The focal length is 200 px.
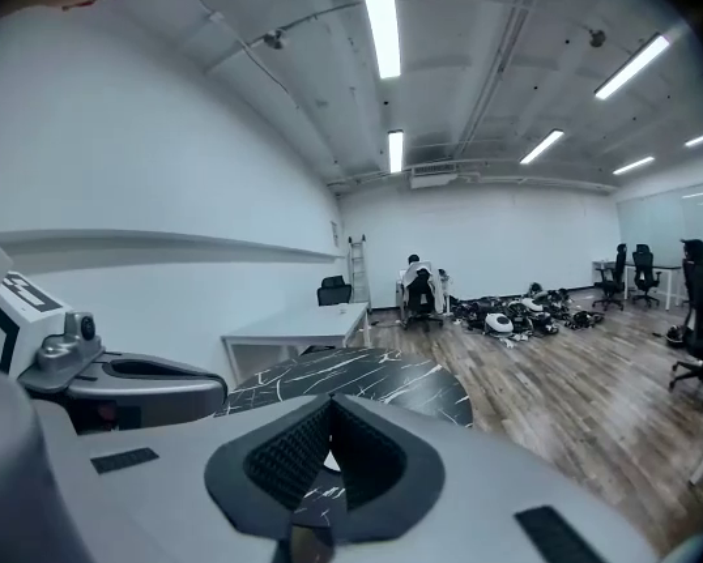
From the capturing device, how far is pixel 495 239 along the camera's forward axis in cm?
398.7

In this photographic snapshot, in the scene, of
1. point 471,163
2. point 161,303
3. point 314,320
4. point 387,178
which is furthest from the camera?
point 387,178

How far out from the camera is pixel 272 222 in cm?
198.7

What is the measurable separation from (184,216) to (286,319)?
1118mm

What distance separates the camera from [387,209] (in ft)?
15.289

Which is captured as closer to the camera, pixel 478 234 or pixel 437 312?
pixel 437 312

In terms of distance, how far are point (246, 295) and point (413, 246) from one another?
152.16 inches

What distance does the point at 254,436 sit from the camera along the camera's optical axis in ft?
0.171

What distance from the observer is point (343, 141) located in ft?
9.898

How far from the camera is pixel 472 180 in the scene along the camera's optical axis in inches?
156.29

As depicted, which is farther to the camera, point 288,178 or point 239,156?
point 288,178

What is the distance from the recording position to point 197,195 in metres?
1.081

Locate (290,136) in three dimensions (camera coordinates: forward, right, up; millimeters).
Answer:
(2457, -840, 2137)

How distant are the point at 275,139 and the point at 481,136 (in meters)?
3.901

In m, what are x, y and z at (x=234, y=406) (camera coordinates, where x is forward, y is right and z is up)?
(0.504, -0.378, -0.409)

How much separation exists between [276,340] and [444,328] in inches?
107.52

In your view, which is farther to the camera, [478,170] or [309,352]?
[478,170]

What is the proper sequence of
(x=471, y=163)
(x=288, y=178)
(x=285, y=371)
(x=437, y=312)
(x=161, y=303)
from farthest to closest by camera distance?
(x=471, y=163)
(x=437, y=312)
(x=288, y=178)
(x=161, y=303)
(x=285, y=371)

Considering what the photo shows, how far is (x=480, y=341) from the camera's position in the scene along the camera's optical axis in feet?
7.569

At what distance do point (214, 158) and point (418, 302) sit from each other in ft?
10.196

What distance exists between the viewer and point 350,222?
16.071 feet

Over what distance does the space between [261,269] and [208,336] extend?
89.8cm

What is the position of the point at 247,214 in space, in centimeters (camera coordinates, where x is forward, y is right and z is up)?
(159.8, -92.5, 61.6)
